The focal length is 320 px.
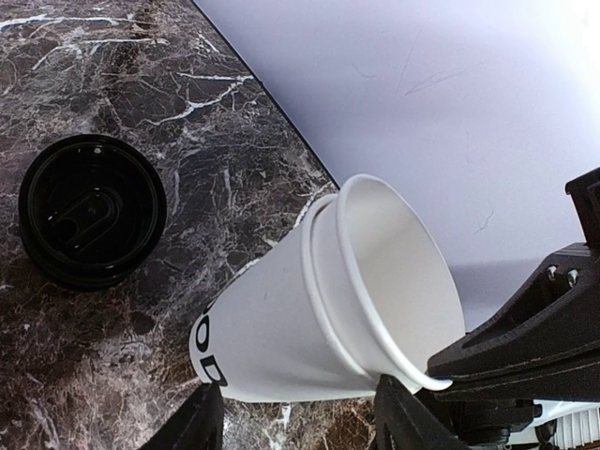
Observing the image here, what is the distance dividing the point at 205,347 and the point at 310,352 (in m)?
0.073

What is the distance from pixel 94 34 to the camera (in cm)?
24.9

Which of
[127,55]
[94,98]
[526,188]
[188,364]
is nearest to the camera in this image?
[188,364]

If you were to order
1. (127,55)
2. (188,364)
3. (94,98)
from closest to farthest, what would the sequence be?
(188,364), (94,98), (127,55)

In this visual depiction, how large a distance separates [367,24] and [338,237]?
1.279 ft

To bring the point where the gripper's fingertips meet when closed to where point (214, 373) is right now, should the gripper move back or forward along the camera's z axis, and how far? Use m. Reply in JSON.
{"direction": "forward", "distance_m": 0.052}

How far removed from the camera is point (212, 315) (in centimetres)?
14.8

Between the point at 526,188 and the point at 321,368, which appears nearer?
the point at 321,368

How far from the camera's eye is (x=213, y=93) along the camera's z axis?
0.330 meters

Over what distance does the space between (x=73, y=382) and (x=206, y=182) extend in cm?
19.5

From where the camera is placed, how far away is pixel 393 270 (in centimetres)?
15.8

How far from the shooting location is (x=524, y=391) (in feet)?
0.244

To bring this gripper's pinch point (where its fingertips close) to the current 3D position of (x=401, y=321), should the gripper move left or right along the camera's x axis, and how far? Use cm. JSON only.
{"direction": "right", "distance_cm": 5.3}

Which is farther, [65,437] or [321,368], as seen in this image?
[65,437]

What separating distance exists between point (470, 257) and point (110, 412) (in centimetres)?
47.6

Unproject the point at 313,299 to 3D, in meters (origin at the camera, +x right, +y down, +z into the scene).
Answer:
(0.006, 0.021, 0.091)

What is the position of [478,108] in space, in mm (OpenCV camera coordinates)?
(235, -148, 340)

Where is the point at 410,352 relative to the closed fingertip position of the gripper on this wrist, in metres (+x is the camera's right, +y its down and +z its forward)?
(0.053, 0.005, 0.043)

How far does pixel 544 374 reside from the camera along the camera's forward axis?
0.229ft

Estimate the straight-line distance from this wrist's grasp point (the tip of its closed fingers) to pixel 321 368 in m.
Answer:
0.011

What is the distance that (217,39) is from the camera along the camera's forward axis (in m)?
0.380

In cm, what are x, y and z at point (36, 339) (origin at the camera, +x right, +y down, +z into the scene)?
(-15.4, 6.8, 14.2)

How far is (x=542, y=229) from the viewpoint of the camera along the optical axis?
1.165ft

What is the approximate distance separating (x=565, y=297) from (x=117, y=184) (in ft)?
0.749

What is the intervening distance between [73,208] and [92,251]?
1.15 inches

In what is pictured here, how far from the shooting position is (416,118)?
38.8cm

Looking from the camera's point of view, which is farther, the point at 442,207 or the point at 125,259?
the point at 442,207
